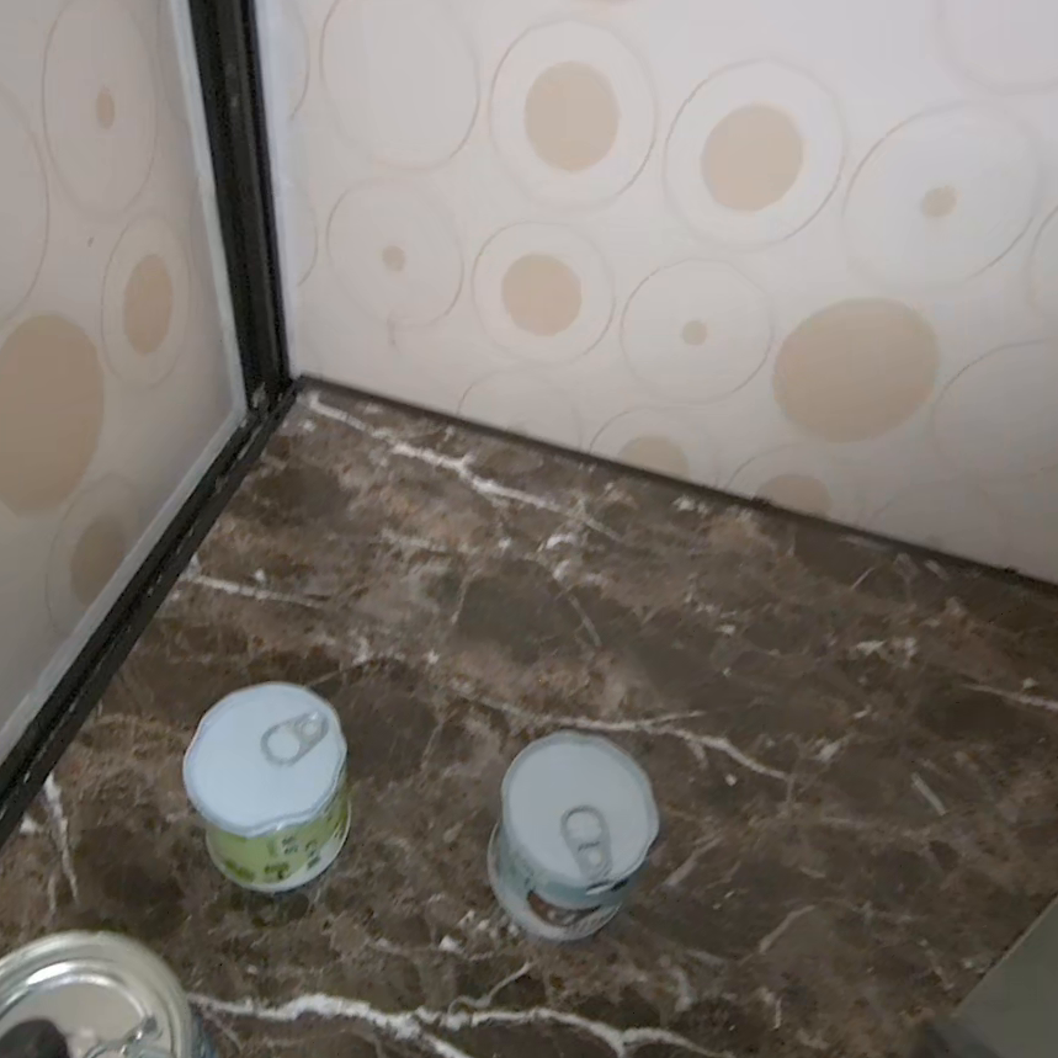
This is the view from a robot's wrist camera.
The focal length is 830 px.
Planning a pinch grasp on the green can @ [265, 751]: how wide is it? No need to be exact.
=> Around 7 centimeters across.
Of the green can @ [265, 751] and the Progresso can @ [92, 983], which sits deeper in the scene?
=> Farther: the green can
